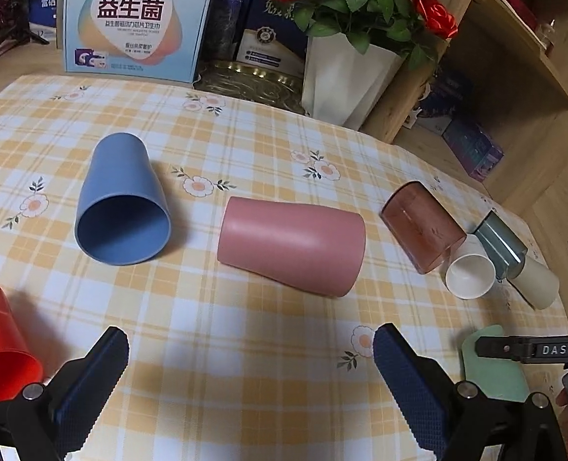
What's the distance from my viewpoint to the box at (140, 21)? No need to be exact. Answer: The camera is 15 in from the box at (140, 21).
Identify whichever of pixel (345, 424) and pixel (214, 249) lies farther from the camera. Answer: I'd go with pixel (214, 249).
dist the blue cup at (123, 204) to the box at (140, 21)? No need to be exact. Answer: My estimate is 15 in.
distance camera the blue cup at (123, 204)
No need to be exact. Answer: I'd say 9 in.
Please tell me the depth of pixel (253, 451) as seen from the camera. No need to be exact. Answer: 6 in from the camera.
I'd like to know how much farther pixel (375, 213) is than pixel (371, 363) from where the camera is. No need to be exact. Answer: It's 5 in farther away.
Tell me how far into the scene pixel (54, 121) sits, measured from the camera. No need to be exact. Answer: It's about 11 in away.
